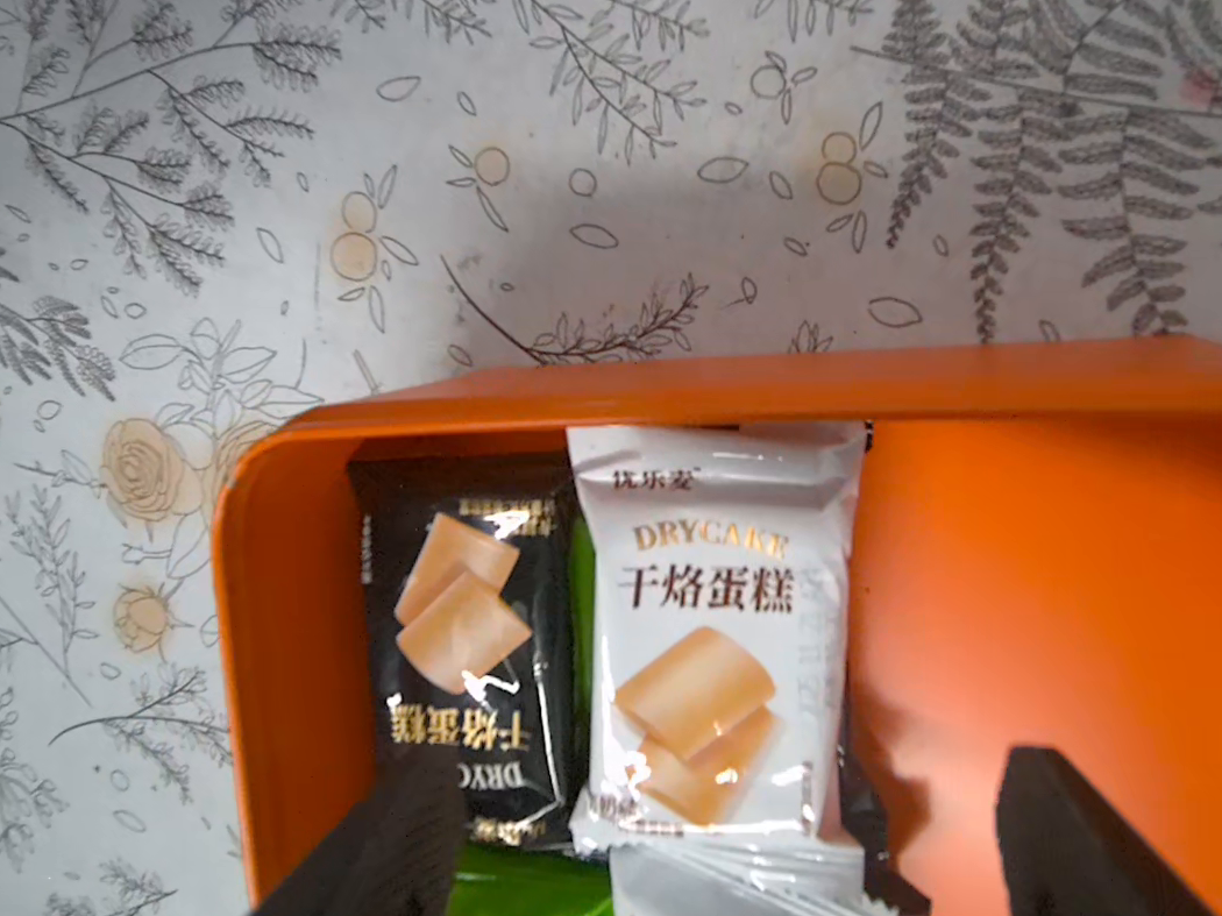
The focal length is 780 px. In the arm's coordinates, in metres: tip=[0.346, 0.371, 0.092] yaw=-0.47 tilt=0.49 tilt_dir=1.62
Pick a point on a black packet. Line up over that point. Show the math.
Black packet: at (502, 719)
Where the gripper would land: (793, 648)
Offset right in the picture ~ -0.056 m
Offset up in the picture ~ -0.020 m
Picture right, in the arm's axes = (cos(yaw), sin(yaw)) = (cos(-0.47), sin(-0.47)) = (0.892, -0.453)
Picture up, in the arm's axes = (-sin(yaw), cos(yaw)) = (0.453, 0.892)
Move = offset right * picture right + offset up * picture up = -0.056 * (0.892, -0.453) + (-0.020) * (0.453, 0.892) = (-0.059, 0.008) m
Goal = tip + move = (0.346, 0.371) + (-0.059, 0.008) = (0.287, 0.379) m
Length of the move = sqrt((-0.059)**2 + 0.008**2) = 0.060 m
Lined up already (within 0.02 m)? 0.060 >= 0.02, so no
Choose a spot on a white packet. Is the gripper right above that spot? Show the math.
White packet: at (719, 516)
Where the gripper would land: (793, 648)
Offset right in the picture ~ -0.013 m
Offset up in the picture ~ 0.020 m
Picture right, in the arm's axes = (cos(yaw), sin(yaw)) = (cos(-0.47), sin(-0.47)) = (0.892, -0.453)
Picture up, in the arm's axes = (-sin(yaw), cos(yaw)) = (0.453, 0.892)
Move = offset right * picture right + offset up * picture up = -0.013 * (0.892, -0.453) + 0.020 * (0.453, 0.892) = (-0.003, 0.024) m
Goal = tip + move = (0.346, 0.371) + (-0.003, 0.024) = (0.343, 0.395) m
Length of the move = sqrt((-0.003)**2 + 0.024**2) = 0.024 m
Lined up (within 0.02 m)? 0.024 >= 0.02, so no
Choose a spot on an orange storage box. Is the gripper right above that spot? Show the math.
Orange storage box: at (1193, 574)
Where the gripper would land: (793, 648)
Offset right in the picture ~ 0.071 m
Offset up in the picture ~ 0.009 m
Picture right, in the arm's axes = (cos(yaw), sin(yaw)) = (cos(-0.47), sin(-0.47)) = (0.892, -0.453)
Picture up, in the arm's axes = (-sin(yaw), cos(yaw)) = (0.453, 0.892)
Move = offset right * picture right + offset up * picture up = 0.071 * (0.892, -0.453) + 0.009 * (0.453, 0.892) = (0.067, -0.024) m
Goal = tip + move = (0.346, 0.371) + (0.067, -0.024) = (0.413, 0.347) m
Length of the move = sqrt(0.067**2 + (-0.024)**2) = 0.071 m
Lined up (within 0.02 m)? 0.071 >= 0.02, so no
